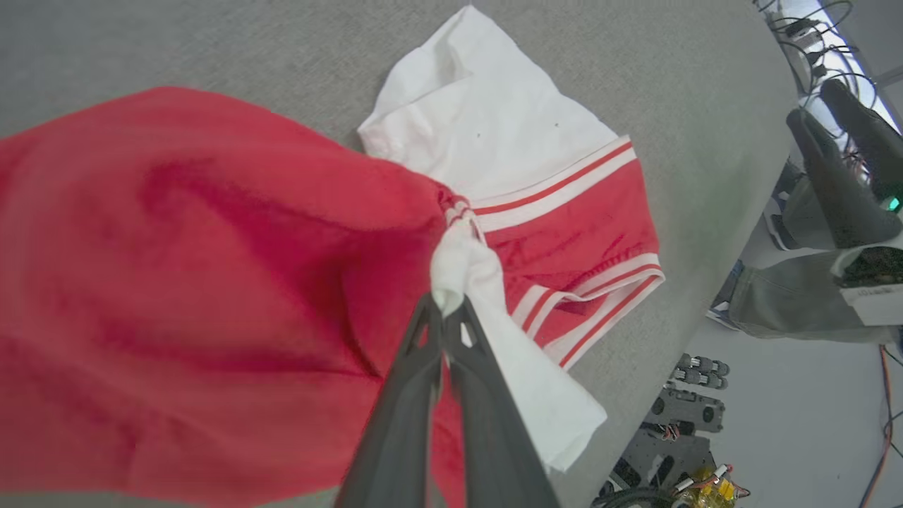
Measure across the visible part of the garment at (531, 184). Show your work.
Real size ≈ 20.2 cm
Opposite edges: (414, 49), (636, 304)
Size in the image = √((636 − 414)² + (304 − 49)²) = 338 px
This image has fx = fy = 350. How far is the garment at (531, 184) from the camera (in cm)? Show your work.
Distance = focal length × real size ÷ size in the image = 350 × 20.2 ÷ 338 = 20.9 cm
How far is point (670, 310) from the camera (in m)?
0.260
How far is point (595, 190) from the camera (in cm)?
20.4
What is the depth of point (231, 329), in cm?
14.5
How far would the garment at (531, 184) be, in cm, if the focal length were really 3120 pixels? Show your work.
Distance = focal length × real size ÷ size in the image = 3120 × 20.2 ÷ 338 = 186.5 cm
